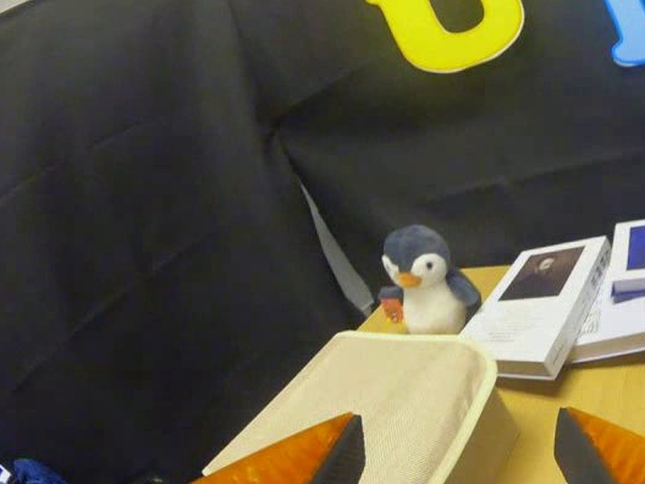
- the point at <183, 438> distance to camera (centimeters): 91.1
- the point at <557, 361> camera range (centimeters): 37.6
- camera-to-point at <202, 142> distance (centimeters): 108.6
